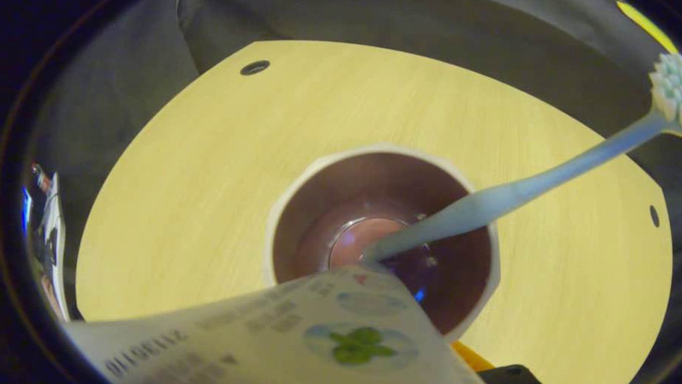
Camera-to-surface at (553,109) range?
293 mm.

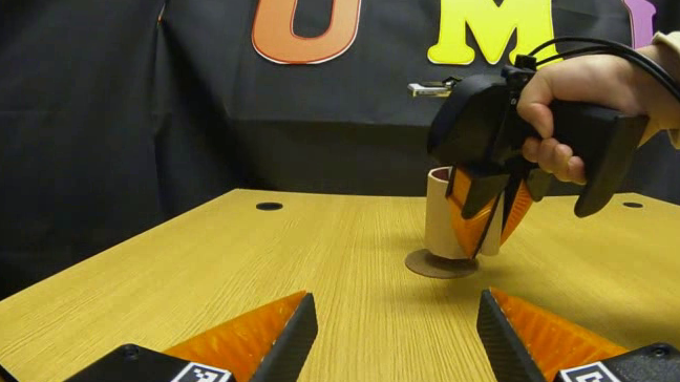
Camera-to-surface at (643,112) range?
151 mm.

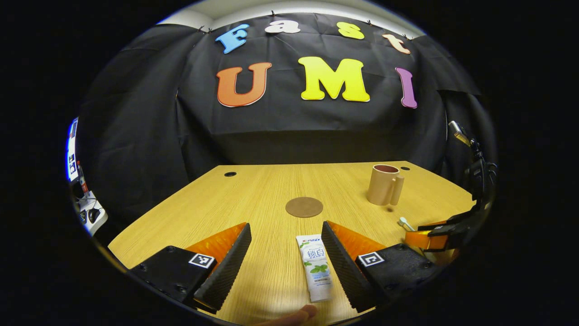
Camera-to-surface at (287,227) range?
262 mm.

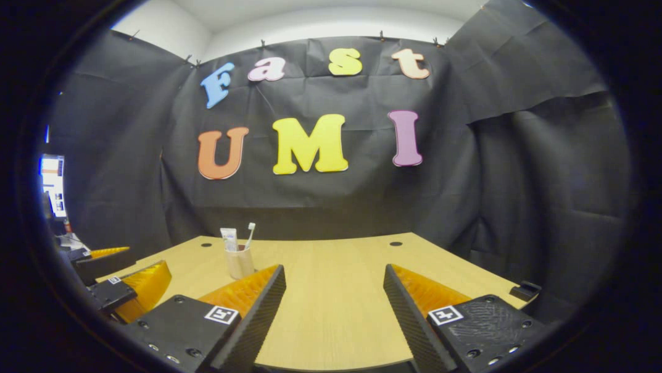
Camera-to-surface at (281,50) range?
938 mm.

